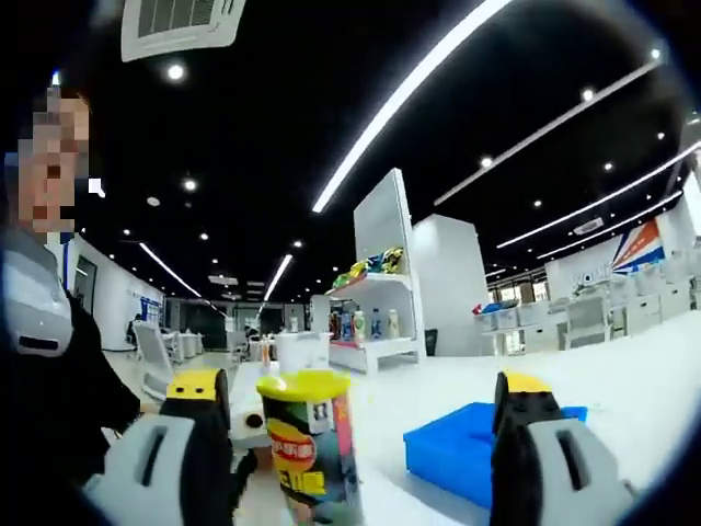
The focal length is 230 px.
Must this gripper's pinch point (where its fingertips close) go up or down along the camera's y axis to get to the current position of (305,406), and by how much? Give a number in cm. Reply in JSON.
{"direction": "down", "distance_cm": 3.0}

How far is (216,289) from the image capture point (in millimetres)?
6337

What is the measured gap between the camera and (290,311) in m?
6.995

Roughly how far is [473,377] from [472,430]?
1.607 feet

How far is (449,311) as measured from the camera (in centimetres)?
282.8

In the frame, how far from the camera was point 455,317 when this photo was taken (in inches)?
111.11

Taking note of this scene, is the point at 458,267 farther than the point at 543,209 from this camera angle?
No

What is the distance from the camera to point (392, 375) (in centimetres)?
100.8

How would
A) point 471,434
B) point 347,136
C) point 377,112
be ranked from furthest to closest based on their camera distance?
point 347,136 > point 377,112 > point 471,434

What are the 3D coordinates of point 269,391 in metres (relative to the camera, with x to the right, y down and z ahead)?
(-0.057, 0.080, 0.119)

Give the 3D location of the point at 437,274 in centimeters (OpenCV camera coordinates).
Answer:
(102.5, 14.3, 301.7)

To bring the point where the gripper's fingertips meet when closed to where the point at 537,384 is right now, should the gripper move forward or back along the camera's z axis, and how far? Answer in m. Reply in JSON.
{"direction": "back", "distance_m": 0.059}

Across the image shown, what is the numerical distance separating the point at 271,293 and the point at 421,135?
19.288ft

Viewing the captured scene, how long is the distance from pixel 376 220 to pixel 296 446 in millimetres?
1748

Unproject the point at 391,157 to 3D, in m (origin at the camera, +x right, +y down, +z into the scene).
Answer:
(0.366, -1.317, 2.623)

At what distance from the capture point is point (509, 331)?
2118mm

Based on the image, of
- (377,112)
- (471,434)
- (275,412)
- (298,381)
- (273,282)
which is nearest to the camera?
(275,412)

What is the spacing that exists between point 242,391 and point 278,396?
835mm

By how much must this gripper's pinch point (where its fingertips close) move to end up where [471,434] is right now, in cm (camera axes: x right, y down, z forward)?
(18.8, 25.6, 17.2)

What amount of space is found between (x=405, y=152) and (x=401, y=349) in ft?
7.528

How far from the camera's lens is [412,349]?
1233mm

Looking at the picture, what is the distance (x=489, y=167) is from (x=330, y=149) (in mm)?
1975

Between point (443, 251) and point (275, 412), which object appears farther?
point (443, 251)

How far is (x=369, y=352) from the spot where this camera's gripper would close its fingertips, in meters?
1.060

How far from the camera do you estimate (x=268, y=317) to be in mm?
6635

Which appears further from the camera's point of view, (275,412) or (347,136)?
(347,136)

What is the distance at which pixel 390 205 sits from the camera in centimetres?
162.1
